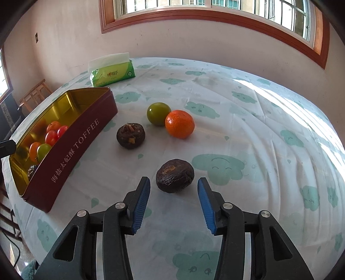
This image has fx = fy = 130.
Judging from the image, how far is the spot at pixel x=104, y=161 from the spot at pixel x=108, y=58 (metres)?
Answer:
0.323 m
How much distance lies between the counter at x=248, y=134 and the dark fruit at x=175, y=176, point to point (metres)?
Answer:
0.149 m
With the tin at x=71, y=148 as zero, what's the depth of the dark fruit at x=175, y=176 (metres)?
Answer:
-0.027 m
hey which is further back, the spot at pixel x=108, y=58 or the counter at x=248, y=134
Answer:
the spot at pixel x=108, y=58
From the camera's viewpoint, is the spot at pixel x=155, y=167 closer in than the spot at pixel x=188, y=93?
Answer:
yes
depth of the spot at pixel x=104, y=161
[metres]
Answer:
0.165 m
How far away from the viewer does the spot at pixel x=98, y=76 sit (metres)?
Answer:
0.302 m
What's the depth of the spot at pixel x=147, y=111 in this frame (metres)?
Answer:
0.191 m
